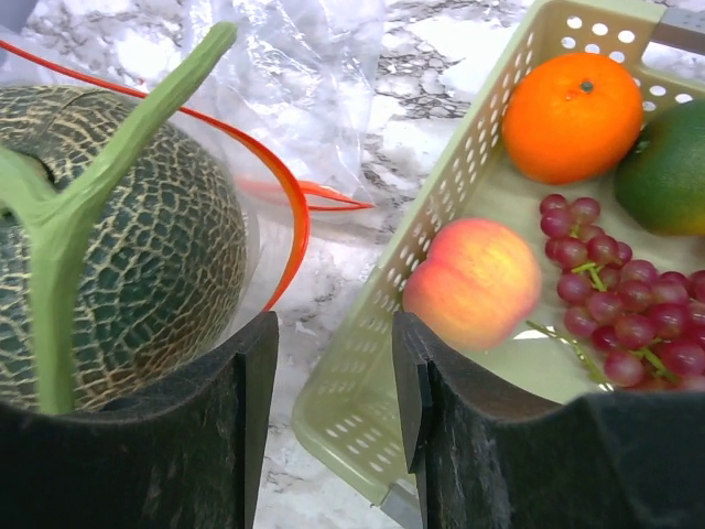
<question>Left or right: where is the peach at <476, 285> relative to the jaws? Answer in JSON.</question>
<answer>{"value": "right"}</answer>
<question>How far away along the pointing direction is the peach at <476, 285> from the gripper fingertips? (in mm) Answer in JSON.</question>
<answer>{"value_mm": 55}</answer>
